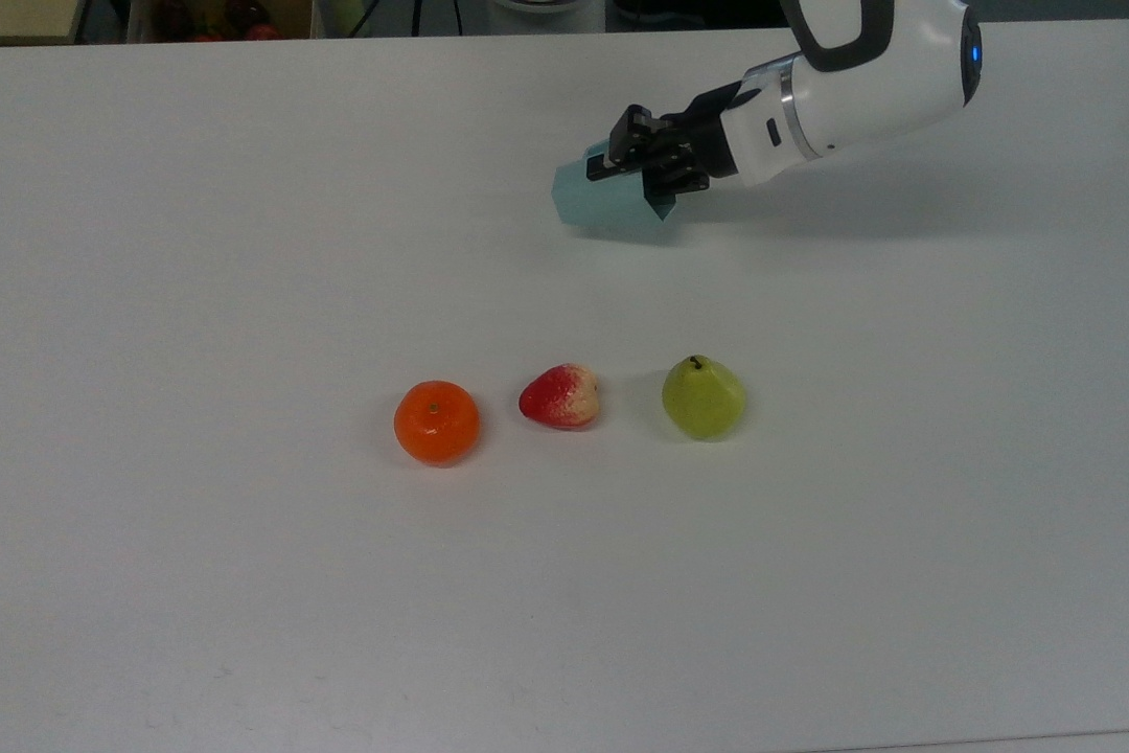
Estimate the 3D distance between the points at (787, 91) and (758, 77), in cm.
3.0
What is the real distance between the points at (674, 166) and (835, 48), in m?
0.20
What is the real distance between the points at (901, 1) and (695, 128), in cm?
19.4
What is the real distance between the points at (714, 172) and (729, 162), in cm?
1.9
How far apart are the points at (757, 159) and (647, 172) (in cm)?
16.8
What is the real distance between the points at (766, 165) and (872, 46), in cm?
11.5
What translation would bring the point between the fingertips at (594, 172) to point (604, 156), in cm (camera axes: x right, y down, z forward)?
1.1, -0.9, -2.7
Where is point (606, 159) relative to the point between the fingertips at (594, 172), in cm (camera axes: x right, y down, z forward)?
1.3, -0.6, -2.8
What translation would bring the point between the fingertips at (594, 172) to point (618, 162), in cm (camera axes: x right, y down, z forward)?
2.3, 0.0, -4.0
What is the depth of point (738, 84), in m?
0.80
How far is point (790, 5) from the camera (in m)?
0.70
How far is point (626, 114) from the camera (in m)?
0.82
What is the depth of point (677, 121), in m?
0.81
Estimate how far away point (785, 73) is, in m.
0.74
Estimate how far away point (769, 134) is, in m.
0.74
